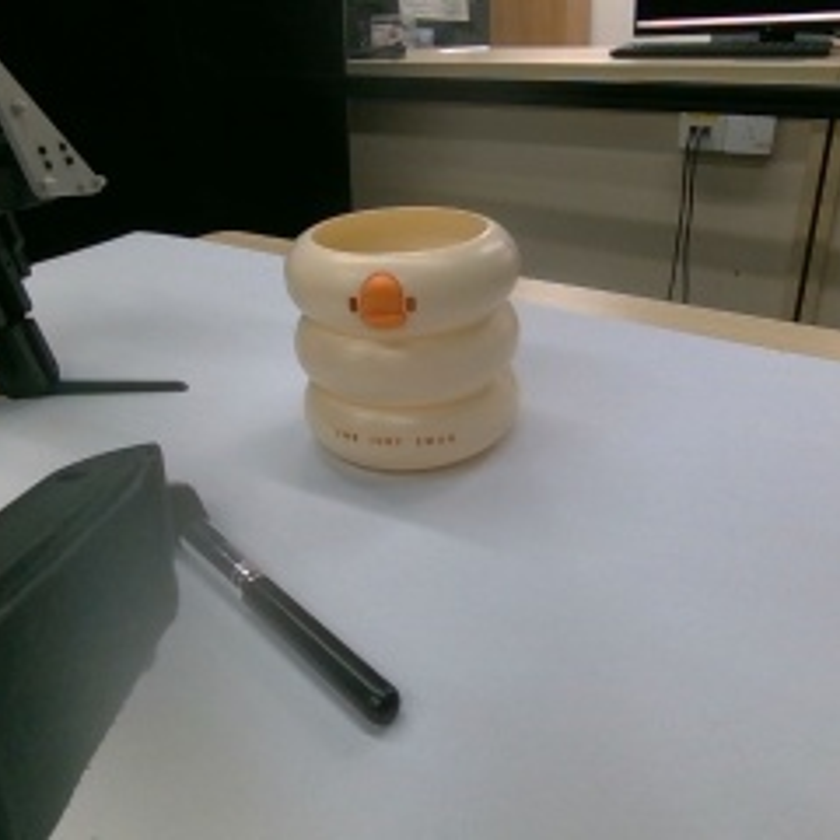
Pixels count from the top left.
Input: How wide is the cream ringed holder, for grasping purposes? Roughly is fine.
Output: 4 inches
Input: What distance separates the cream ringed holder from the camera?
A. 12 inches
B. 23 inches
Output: A
